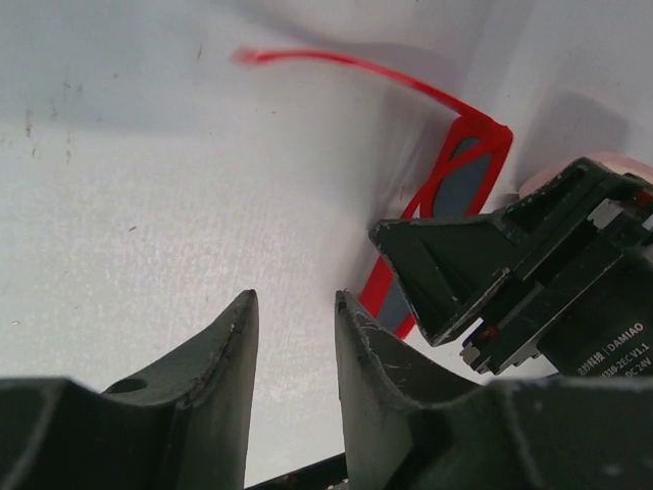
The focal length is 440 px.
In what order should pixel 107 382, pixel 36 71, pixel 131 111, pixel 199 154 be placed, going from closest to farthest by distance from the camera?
1. pixel 36 71
2. pixel 131 111
3. pixel 199 154
4. pixel 107 382

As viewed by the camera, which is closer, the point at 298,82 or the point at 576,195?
the point at 576,195

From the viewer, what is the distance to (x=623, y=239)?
0.516ft

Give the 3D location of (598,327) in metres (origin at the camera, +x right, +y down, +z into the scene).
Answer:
(0.103, 0.031, 0.172)

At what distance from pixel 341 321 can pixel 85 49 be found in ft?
0.412

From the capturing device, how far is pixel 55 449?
31mm

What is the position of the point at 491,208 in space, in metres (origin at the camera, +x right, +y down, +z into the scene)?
(0.118, -0.026, 0.324)

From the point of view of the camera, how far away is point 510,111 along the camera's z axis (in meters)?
0.285

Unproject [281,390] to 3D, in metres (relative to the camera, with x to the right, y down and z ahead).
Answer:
(-0.031, 0.097, 0.289)

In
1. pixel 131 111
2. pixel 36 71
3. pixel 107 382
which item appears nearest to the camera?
pixel 36 71

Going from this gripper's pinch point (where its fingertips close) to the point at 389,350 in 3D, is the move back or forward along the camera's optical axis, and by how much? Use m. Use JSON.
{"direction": "back", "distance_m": 0.056}

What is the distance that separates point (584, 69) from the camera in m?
0.306

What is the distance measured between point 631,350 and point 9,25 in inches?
9.41

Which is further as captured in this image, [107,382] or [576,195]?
[107,382]

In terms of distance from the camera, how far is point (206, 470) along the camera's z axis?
65 mm

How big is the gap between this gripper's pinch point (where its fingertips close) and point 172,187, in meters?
0.078

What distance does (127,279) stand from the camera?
0.629 ft

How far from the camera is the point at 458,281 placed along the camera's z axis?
211 mm

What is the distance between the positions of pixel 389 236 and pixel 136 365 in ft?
0.489

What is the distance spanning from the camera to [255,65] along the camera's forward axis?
18.0 centimetres

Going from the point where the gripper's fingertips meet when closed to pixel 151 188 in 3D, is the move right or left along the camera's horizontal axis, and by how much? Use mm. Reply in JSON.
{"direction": "left", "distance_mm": 63}

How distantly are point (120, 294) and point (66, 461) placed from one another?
0.177 m

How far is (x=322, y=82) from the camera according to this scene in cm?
20.1

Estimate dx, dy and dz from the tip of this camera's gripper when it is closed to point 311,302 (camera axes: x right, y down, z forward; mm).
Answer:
(1, 17, 117)

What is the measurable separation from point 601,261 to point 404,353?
4.31 inches

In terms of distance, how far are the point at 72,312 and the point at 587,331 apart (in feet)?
0.696
